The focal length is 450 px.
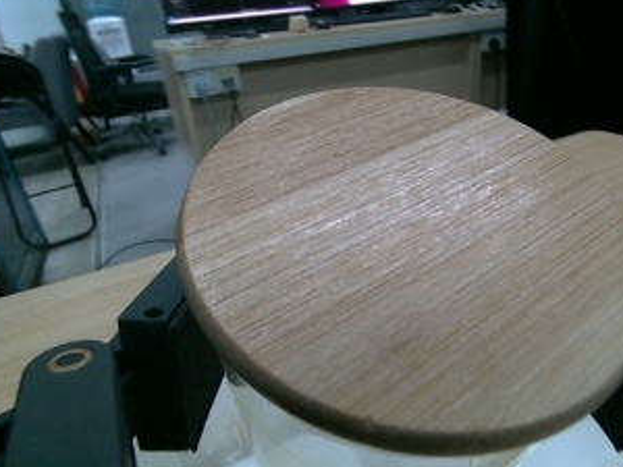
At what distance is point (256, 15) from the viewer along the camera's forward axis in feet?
5.779

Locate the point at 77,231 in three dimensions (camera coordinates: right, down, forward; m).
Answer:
(-1.123, -0.010, 2.258)

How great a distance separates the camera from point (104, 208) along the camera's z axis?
8.089ft

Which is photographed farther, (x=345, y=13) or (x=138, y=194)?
(x=138, y=194)

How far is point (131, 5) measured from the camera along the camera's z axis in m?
3.161

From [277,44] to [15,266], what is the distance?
1108 millimetres

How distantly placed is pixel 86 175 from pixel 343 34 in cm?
214.1

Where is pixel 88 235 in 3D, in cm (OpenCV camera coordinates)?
(-104.3, 1.0, 219.4)

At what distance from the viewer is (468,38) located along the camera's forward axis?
1.723m

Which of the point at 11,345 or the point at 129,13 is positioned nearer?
the point at 11,345

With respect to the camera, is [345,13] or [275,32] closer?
[275,32]

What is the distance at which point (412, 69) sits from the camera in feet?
5.561

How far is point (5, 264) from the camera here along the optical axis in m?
1.441

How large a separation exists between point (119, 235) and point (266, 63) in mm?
1157

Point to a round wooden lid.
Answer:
[414,262]

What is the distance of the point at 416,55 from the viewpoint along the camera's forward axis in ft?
5.494

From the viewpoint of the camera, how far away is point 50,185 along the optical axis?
278.8 cm

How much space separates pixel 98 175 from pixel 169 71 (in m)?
1.755
